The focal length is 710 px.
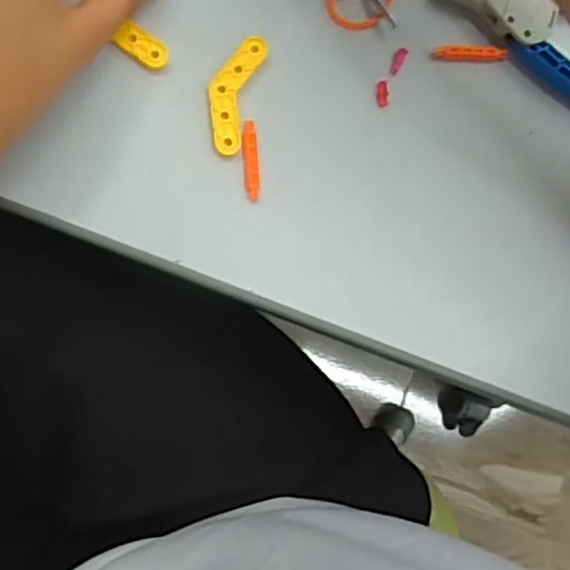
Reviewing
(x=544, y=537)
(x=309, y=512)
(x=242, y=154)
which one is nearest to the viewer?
(x=242, y=154)

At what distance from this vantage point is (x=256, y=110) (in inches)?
13.23

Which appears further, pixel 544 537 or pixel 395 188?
pixel 544 537

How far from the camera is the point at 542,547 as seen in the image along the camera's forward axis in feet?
3.376

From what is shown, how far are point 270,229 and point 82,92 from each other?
10.8cm

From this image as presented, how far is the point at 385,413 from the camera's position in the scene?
1.002 metres

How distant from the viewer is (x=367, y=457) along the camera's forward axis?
50.2 centimetres

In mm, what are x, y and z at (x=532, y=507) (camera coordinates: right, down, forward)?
(350, 313, 1038)

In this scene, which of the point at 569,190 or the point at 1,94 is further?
the point at 569,190

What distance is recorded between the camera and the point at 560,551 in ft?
3.392

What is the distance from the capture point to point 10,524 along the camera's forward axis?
41.0 centimetres

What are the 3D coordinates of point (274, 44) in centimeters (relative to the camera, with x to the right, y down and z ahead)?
(-0.5, -11.7, 33.8)

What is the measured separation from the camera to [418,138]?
0.351 m

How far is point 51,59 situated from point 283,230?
0.129 meters

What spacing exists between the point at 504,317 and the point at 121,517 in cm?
24.4

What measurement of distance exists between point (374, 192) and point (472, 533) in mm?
807

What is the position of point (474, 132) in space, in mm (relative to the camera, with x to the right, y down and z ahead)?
(95, -77, 357)

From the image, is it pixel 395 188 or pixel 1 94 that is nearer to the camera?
pixel 1 94

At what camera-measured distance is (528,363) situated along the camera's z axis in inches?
14.21

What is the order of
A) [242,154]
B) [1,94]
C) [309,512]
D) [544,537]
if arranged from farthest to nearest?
1. [544,537]
2. [309,512]
3. [242,154]
4. [1,94]

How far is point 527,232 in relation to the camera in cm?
36.2

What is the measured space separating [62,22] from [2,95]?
0.127ft

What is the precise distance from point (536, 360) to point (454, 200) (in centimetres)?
9.0
